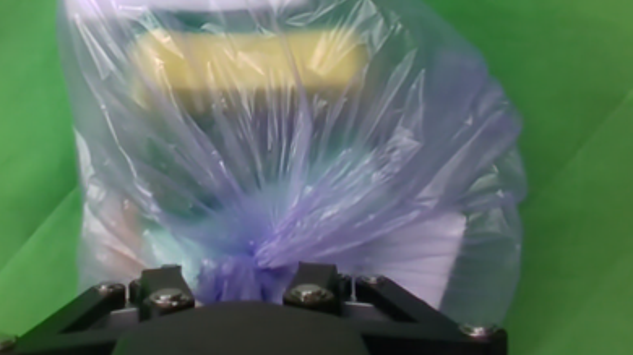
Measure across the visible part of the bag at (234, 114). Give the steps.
Real size: about 17.3 cm
Edges: (72, 101), (517, 138)
Size in the image = sqrt((517 - 72)^2 + (138 - 101)^2) = 447 px
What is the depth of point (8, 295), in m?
0.37
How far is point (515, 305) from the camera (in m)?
0.38
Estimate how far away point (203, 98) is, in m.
0.25
